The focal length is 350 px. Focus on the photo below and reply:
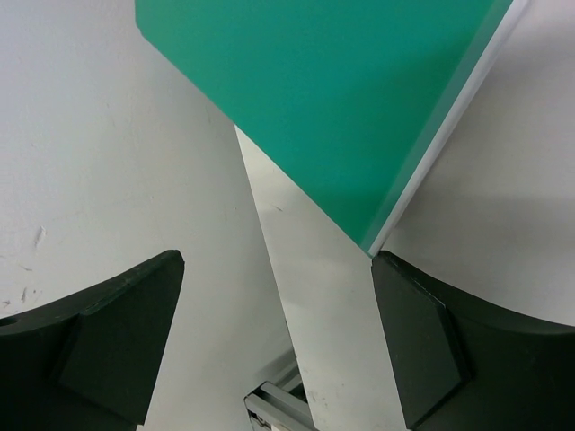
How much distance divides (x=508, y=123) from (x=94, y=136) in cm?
26.3

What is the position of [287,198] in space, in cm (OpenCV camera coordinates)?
(-0.2, -1.2, 19.3)

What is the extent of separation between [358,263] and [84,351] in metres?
0.12

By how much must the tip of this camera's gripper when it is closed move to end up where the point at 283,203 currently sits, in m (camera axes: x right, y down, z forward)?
(0.002, -0.026, 0.048)

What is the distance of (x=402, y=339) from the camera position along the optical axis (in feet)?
0.37

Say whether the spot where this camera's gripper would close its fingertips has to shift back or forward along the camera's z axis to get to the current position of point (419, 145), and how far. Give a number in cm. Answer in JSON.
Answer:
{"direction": "back", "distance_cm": 2.6}

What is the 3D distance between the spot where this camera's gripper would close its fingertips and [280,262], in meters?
0.07

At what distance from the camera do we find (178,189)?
301 mm

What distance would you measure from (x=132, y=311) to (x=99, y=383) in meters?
0.02

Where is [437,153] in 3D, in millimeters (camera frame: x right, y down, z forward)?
(52, -24, 123)

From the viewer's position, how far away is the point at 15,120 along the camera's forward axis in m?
0.23

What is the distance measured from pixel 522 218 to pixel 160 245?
0.26m

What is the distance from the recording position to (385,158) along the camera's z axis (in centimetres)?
13.3

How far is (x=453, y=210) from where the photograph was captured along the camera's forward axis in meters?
0.13

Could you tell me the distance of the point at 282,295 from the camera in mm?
232

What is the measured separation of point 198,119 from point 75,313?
0.26 meters

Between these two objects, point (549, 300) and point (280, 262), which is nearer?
point (549, 300)

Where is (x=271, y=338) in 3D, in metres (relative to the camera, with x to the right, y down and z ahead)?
(-0.019, 0.125, 0.370)

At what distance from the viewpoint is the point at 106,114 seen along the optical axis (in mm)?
263

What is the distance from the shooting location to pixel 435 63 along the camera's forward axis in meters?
0.11

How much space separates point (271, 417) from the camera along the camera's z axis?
11.51 inches

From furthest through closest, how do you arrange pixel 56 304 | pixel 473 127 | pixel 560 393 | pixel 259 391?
1. pixel 259 391
2. pixel 473 127
3. pixel 56 304
4. pixel 560 393

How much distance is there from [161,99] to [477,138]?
0.26 meters

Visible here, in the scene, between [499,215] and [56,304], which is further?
[499,215]

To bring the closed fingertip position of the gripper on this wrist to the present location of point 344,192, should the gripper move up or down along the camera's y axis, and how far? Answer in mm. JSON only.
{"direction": "up", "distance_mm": 28}

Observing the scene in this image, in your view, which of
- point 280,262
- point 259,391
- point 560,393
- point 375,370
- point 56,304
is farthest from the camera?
point 259,391

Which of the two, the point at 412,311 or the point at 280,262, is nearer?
the point at 412,311
